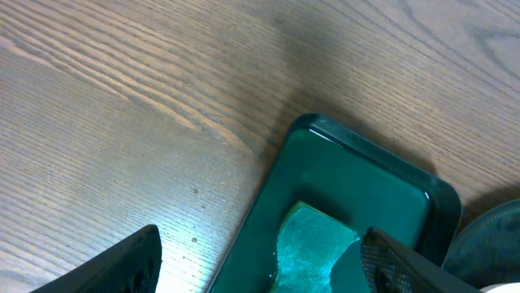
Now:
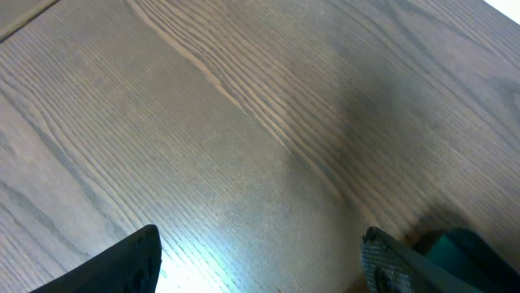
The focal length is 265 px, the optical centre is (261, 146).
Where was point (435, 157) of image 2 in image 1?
[283, 54]
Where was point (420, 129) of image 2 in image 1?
[261, 30]
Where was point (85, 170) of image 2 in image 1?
out of view
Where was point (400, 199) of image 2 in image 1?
[257, 109]
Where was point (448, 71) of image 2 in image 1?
out of view
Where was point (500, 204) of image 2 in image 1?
[354, 82]
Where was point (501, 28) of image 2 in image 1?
out of view
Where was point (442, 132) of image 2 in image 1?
[284, 26]
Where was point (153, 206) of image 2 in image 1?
out of view
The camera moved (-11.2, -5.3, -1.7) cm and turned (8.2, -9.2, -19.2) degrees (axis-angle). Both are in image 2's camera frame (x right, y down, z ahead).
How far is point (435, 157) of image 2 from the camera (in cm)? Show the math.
Same point in image 1: (283, 54)
Lens distortion: small
Corrected for the turn = (283, 54) rotated by (-8.2, 9.2, 19.2) degrees = (348, 111)
Disparity in x = 348 - 435 = -87 px
Pixels from centre = 348 - 261 = 87 px
Depth = (focal length * move right - pixels from centre * move ahead) / disparity = (265 * (-11.2) - 87 * (-1.7)) / (-87) = (-2968 - (-147.9)) / (-87) = -2820.1 / (-87) = 32.4 cm
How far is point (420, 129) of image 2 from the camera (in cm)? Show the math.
Same point in image 1: (261, 30)
Lens distortion: small
Corrected for the turn = (261, 30) rotated by (-8.2, 9.2, 19.2) degrees = (333, 83)
Disparity in x = 333 - 420 = -87 px
Pixels from centre = 333 - 261 = 72 px
Depth = (focal length * move right - pixels from centre * move ahead) / disparity = (265 * (-11.2) - 72 * (-1.7)) / (-87) = (-2968 - (-122.4)) / (-87) = -2845.6 / (-87) = 32.7 cm
